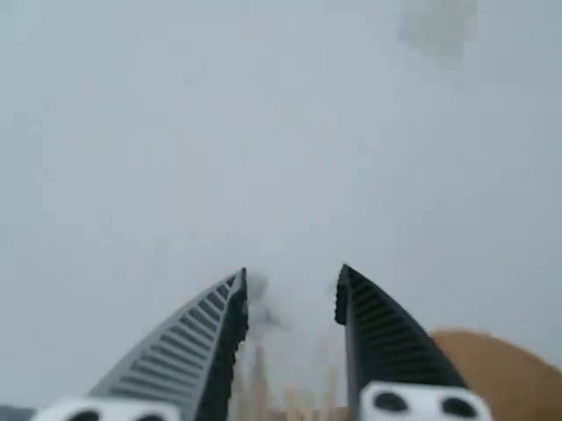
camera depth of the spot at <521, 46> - 28 centimeters
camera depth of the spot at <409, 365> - 9 centimeters
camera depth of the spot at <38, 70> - 24 centimeters
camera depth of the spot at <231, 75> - 26 centimeters
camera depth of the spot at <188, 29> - 25 centimeters
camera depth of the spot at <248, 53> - 26 centimeters
